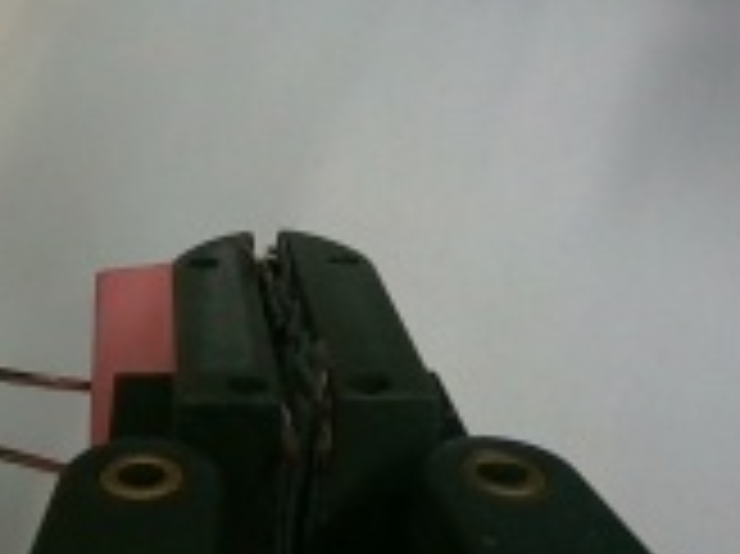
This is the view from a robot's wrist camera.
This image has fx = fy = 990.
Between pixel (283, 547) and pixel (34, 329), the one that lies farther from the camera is pixel (34, 329).
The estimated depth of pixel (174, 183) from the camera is 28 cm.
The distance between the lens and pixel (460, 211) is 30 cm.
